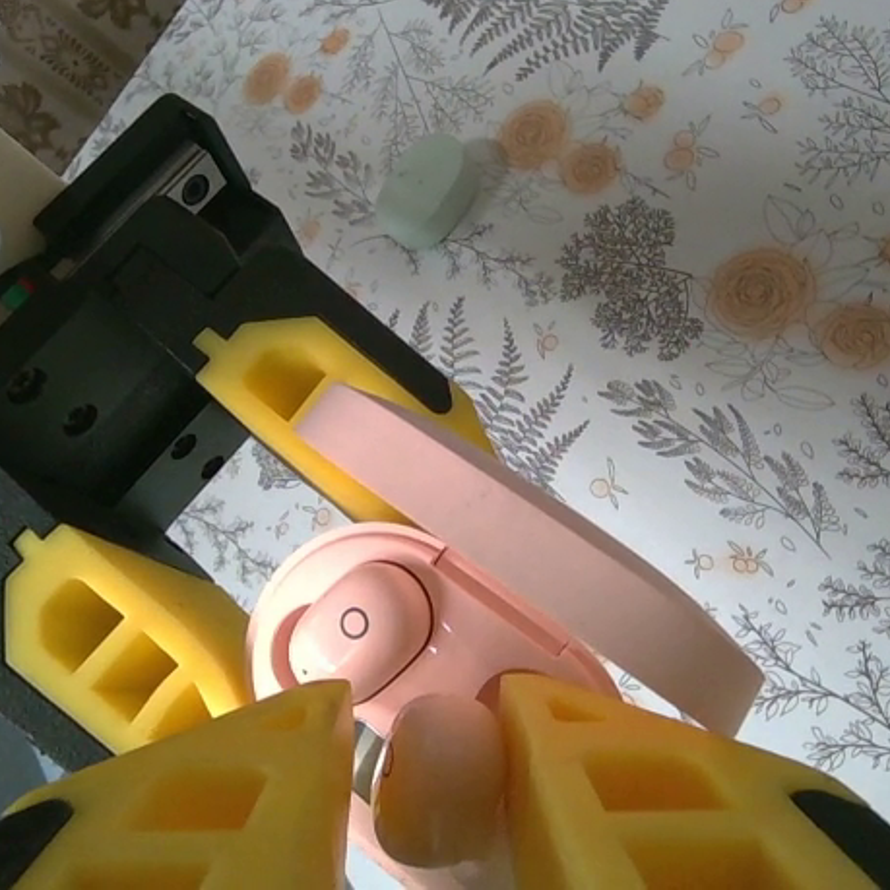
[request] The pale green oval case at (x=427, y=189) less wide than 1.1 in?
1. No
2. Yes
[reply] 1. No
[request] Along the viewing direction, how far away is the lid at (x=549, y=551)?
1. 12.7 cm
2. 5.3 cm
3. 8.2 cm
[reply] 3. 8.2 cm
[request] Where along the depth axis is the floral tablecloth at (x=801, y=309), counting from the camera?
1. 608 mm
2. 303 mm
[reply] 2. 303 mm
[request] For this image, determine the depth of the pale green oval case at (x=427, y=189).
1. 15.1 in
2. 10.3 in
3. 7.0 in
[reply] 1. 15.1 in
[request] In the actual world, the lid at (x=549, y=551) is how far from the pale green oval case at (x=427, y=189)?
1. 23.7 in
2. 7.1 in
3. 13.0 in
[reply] 3. 13.0 in
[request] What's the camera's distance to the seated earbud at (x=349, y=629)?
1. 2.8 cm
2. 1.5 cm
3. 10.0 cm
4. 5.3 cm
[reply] 3. 10.0 cm
